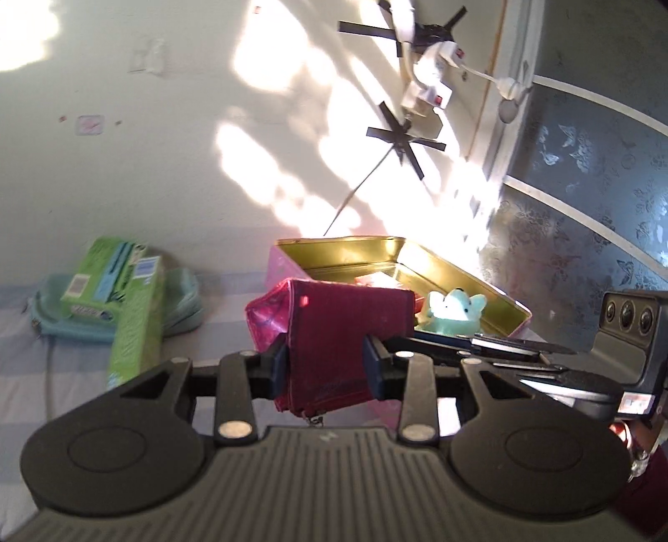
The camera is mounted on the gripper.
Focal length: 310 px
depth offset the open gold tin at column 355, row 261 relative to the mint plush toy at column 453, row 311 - 192 millimeters.
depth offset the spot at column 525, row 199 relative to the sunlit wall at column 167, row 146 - 278 millimeters.
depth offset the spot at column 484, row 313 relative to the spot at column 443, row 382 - 389 millimeters.
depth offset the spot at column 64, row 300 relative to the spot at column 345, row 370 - 102 millimeters.
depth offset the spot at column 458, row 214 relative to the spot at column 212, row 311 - 349 millimeters.
